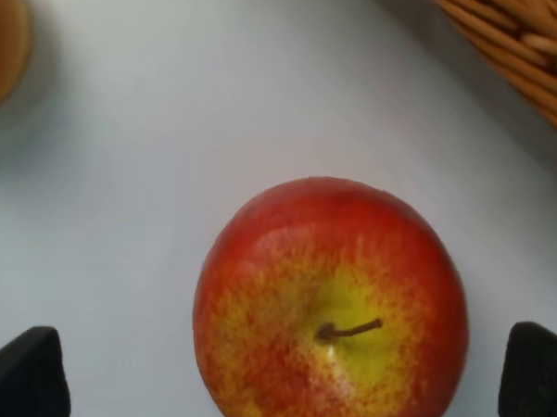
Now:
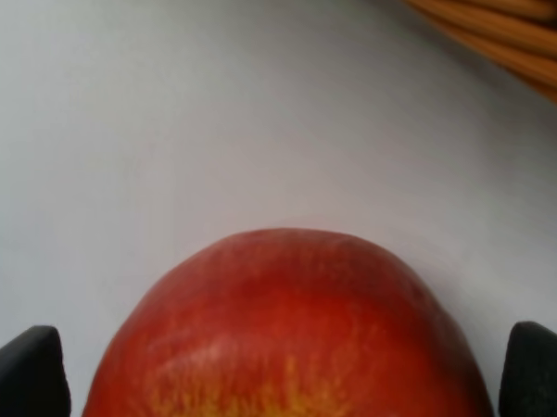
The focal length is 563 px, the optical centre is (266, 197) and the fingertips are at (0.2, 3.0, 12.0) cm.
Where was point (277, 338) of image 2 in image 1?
[353, 225]
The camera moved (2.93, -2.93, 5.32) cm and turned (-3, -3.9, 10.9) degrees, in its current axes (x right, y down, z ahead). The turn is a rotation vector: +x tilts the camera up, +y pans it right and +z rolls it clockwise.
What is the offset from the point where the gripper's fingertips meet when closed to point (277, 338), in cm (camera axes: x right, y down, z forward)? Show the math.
Match in image 1: (353, 225)
Lens distortion: small
Corrected for the turn = (353, 225) rotated by (3, 3.9, -10.9) degrees = (393, 175)
Parallax in y = 175 - 338 = -163 px
Pixels from centre = 175 - 197 = -22 px
Depth = (focal length * move down - pixels from centre * move ahead) / parallax = (563 * (-2.93) - (-22) * 5.32) / (-163) = (-1649.59 - (-117.04)) / (-163) = -1532.55 / (-163) = 9.4 cm
Right of the camera = (x - centre x) * depth / focal length = (277 - 266) * 9.4 / 563 = 0.2 cm
Down from the camera = (y - centre y) * depth / focal length = (338 - 197) * 9.4 / 563 = 2.4 cm
From the fingertips = (right, down, depth) - fingertips = (0.2, 2.4, 9.4) - (0.2, 3.0, 12.0) = (0.0, -0.6, -2.6) cm
Between the fingers? maybe
